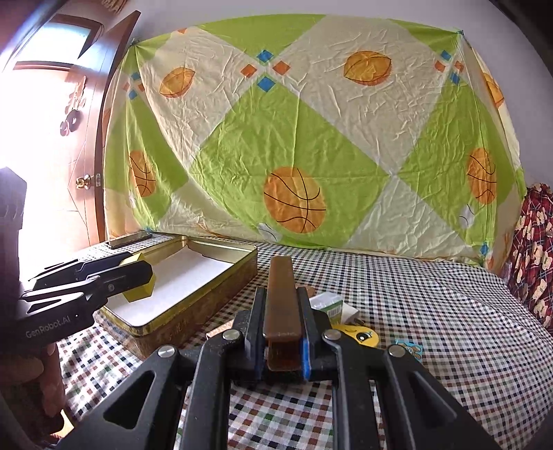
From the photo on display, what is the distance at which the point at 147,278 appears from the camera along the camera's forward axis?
0.452ft

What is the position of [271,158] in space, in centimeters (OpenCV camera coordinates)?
(-1.9, -19.5, 49.0)

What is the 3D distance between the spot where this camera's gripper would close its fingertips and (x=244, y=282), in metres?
0.232

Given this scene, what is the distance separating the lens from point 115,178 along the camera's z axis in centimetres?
60.5

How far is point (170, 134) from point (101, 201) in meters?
0.445

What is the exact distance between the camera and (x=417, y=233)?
45.6 centimetres

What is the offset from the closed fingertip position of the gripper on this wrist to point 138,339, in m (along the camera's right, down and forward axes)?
(-0.135, 0.060, 0.023)

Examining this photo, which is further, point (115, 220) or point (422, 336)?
point (115, 220)

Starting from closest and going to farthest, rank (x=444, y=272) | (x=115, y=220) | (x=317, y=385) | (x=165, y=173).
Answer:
1. (x=317, y=385)
2. (x=444, y=272)
3. (x=165, y=173)
4. (x=115, y=220)

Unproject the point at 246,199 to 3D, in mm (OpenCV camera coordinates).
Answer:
(-84, -100, 534)

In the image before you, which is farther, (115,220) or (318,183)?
(115,220)

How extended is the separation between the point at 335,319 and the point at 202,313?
16.1 cm

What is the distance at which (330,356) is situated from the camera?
2.75 inches

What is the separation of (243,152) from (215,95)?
0.664 ft

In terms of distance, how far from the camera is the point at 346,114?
0.429 metres

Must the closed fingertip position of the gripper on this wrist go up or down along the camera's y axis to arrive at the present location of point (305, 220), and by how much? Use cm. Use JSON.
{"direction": "up", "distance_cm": 8.0}

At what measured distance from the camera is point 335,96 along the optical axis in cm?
42.1

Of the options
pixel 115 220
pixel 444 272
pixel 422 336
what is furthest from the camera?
pixel 115 220

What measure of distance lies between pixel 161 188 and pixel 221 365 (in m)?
0.665

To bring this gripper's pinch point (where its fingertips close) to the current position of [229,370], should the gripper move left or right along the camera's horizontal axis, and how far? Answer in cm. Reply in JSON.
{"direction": "left", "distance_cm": 1.9}

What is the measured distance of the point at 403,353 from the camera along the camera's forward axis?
0.200ft

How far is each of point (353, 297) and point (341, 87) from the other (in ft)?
1.567

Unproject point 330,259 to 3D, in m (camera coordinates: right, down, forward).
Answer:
(0.121, 0.049, 0.491)

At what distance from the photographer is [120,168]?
601 millimetres

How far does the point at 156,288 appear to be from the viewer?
305mm

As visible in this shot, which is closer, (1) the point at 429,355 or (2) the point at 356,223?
(1) the point at 429,355

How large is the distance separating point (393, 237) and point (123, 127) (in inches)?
37.83
